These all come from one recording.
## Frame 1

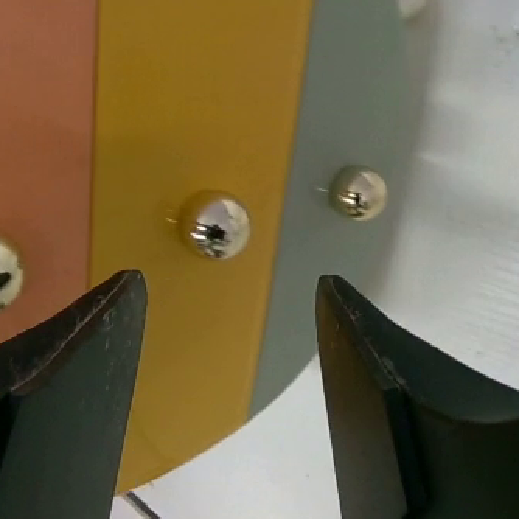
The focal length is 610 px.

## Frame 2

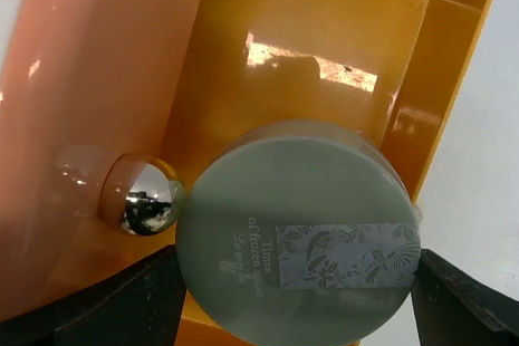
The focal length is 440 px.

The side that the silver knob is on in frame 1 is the right.
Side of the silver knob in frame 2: left.
